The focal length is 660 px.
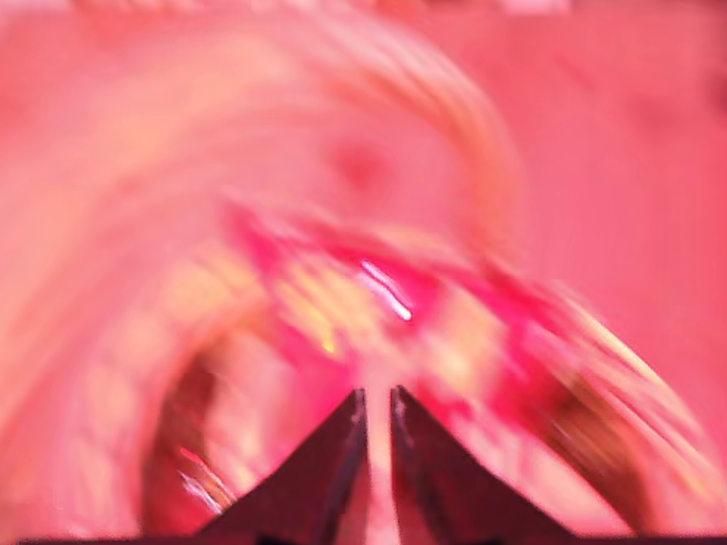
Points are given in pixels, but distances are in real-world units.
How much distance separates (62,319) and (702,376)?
0.355 meters

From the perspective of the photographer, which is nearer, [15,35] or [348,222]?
[348,222]

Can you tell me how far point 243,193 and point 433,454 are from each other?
0.343m

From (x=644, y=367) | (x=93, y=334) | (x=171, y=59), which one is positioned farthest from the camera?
(x=171, y=59)

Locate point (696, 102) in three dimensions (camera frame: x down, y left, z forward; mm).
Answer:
(-100, -196, 395)

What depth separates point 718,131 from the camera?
1.255 feet

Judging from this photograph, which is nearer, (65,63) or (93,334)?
(93,334)

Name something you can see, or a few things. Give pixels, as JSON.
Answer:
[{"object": "blurred red bag", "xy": [375, 293]}]

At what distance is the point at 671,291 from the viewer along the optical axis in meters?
0.342

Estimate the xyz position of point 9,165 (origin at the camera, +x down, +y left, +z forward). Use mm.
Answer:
(-77, 255, 477)

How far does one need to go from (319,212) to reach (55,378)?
18.2 cm

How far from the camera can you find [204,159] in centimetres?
44.4

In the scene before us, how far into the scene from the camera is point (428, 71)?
1.464 feet

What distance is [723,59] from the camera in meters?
0.406

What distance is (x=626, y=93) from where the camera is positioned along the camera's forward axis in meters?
0.407

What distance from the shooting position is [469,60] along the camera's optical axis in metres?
0.443

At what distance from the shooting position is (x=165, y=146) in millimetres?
456

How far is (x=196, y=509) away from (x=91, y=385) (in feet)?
0.362
